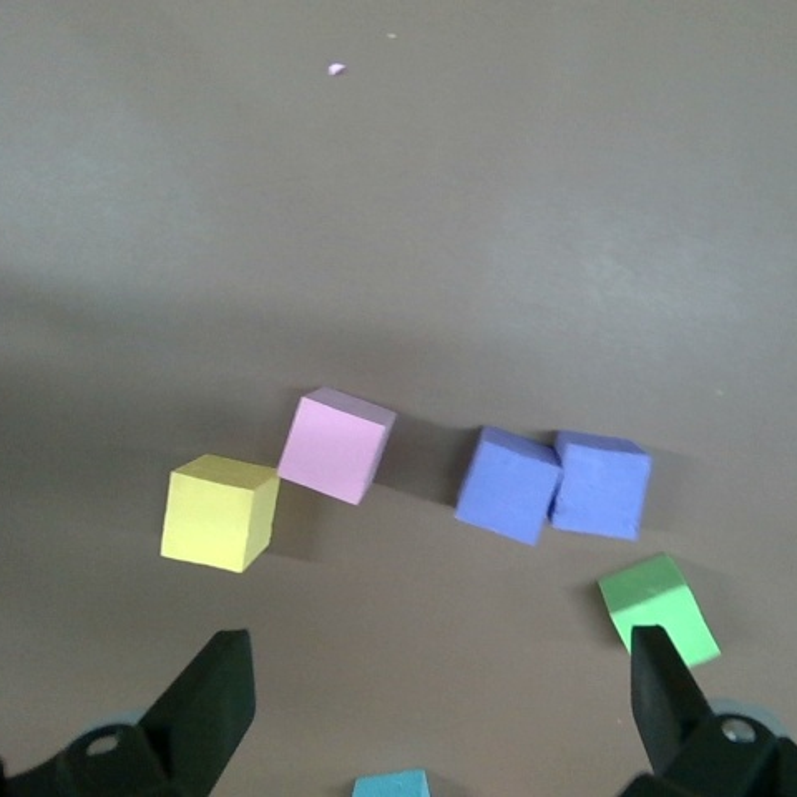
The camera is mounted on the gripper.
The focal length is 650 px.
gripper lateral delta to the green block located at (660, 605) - 13.6 cm to the right
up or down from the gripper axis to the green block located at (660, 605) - down
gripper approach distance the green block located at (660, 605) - 27.5 cm
